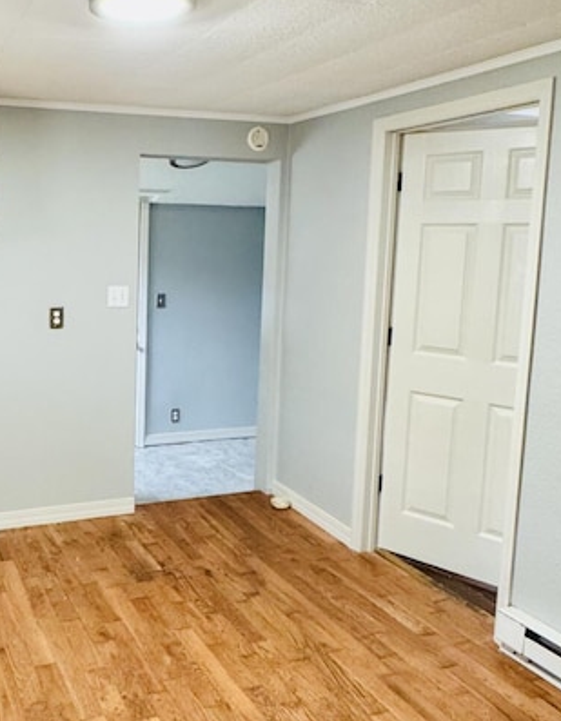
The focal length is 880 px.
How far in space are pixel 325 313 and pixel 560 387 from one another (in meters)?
1.74

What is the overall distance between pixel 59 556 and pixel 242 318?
314cm

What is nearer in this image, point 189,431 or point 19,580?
point 19,580

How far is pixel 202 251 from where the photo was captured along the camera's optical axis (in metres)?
6.71

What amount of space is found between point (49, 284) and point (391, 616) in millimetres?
2386

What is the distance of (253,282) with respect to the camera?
693 cm

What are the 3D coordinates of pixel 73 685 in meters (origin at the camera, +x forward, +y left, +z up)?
(2.94, 0.73, -1.15)

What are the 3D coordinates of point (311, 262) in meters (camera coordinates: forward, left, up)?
(4.90, -0.16, 0.52)

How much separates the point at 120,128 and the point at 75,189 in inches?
15.9

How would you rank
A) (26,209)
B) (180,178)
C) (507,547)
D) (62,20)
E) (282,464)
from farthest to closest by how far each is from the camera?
(180,178) > (282,464) > (26,209) > (507,547) > (62,20)

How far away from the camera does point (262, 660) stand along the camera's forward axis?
323cm

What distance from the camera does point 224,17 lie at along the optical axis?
9.28ft

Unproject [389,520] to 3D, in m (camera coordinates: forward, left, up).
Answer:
(4.44, -0.55, -0.81)

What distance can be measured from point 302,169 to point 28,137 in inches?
58.2

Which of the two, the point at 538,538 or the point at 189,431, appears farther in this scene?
the point at 189,431

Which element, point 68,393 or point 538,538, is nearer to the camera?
point 538,538

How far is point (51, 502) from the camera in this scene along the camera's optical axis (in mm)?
4651

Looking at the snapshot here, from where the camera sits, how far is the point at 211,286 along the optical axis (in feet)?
22.2

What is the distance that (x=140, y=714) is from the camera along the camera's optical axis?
2.79 m

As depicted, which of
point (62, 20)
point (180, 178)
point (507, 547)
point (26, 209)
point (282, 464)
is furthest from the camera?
point (180, 178)

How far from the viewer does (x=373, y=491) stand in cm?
447

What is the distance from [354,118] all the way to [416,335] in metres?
1.11

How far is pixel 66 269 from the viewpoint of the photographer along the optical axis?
4562mm
